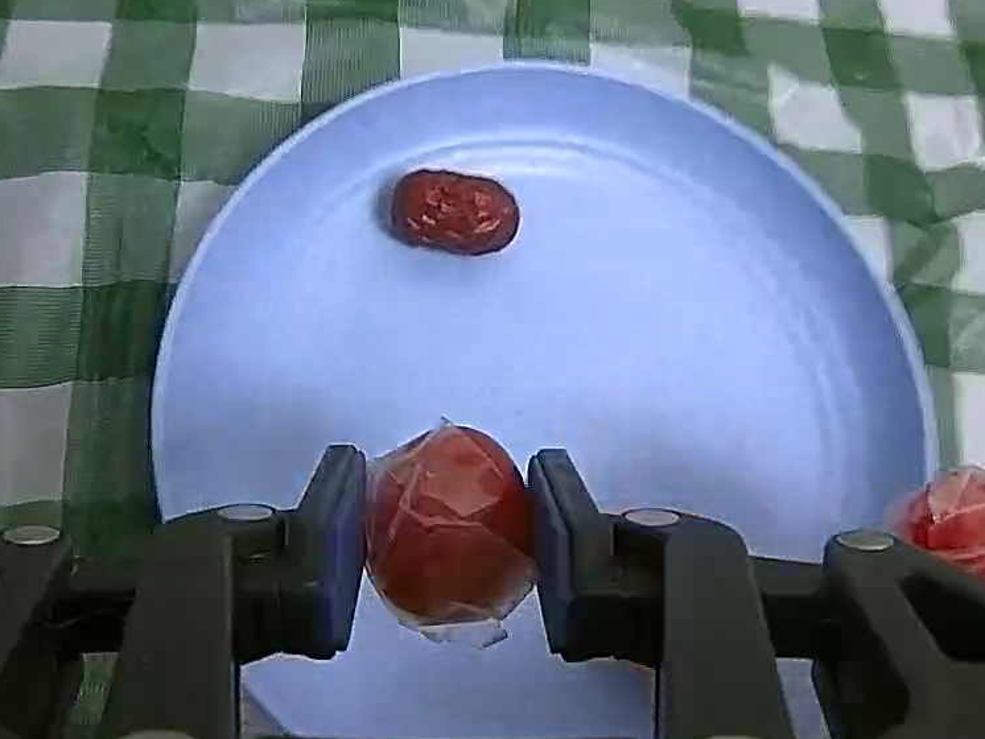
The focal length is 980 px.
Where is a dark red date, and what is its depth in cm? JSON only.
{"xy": [453, 211], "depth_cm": 24.9}
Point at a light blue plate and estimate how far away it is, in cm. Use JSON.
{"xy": [695, 304], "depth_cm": 26.2}
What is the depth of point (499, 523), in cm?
13.2
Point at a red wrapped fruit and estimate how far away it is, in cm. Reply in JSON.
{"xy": [446, 535], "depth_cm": 13.1}
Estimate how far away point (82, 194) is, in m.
0.249
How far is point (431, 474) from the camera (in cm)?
13.7
